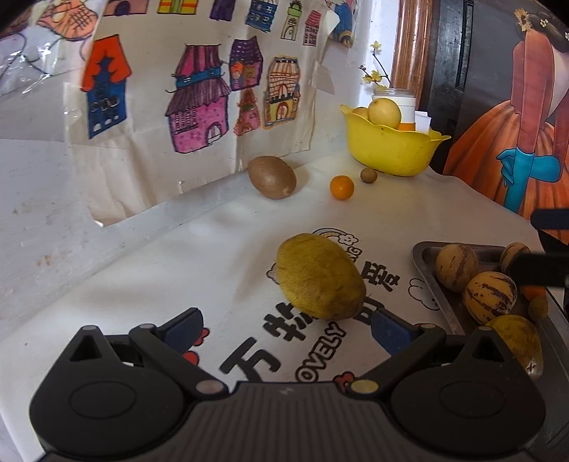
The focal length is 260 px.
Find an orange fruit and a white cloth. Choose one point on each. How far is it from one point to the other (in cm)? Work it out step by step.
Orange fruit: pixel (340, 185), depth ~ 34.2 cm
White cloth: pixel (212, 263), depth ~ 22.9 cm
Difference across the image ~ 16.9 cm
Depth difference = 34.2 - 22.9 = 11.3 cm
Straight-line distance = sqrt(difference across the image**2 + depth difference**2) = sqrt(16.9**2 + 11.3**2) = 20.3 cm
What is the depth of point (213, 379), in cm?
6.2
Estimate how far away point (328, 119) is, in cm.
46.1
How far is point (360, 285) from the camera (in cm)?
17.0
